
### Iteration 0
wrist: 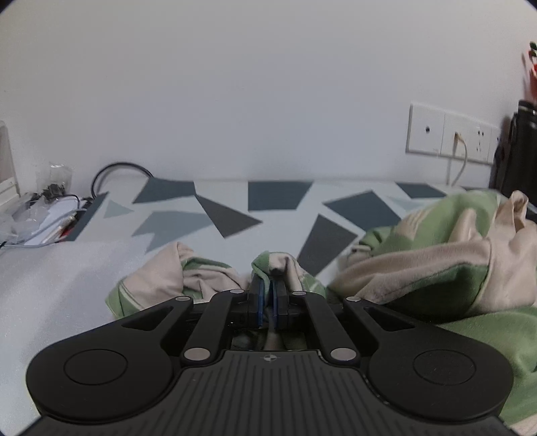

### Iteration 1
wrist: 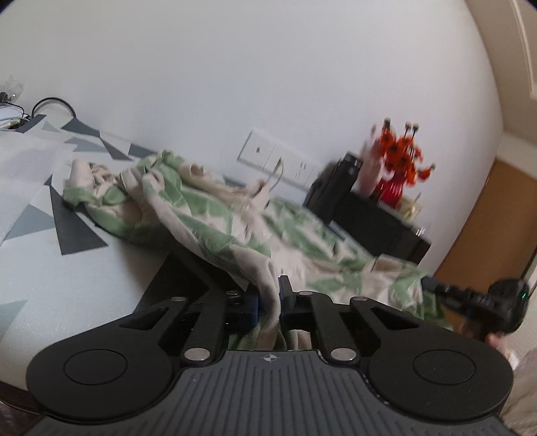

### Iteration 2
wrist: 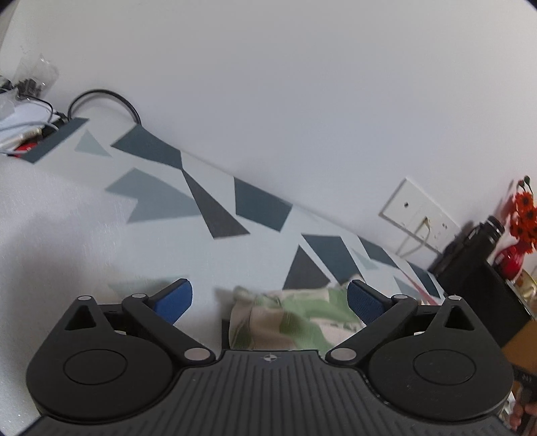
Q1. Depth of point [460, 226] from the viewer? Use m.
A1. 0.548 m.

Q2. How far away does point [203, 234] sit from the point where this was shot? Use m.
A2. 0.239 m.

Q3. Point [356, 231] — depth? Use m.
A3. 0.502 m.

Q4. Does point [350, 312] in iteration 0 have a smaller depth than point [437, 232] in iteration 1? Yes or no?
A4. Yes.

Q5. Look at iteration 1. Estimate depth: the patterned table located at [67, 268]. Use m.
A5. 0.149 m.

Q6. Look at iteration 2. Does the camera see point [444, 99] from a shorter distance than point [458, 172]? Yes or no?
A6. Yes.

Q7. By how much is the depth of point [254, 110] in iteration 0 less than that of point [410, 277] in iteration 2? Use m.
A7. 0.105 m.

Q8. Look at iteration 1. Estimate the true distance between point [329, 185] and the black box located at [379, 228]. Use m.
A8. 0.213 m.

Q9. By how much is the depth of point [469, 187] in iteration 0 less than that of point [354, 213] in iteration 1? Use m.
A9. 0.397 m.

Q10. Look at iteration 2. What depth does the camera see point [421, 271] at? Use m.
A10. 0.558 m.

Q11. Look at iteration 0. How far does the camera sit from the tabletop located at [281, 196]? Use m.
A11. 0.354 m.

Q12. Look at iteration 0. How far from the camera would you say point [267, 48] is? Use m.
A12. 0.323 m.

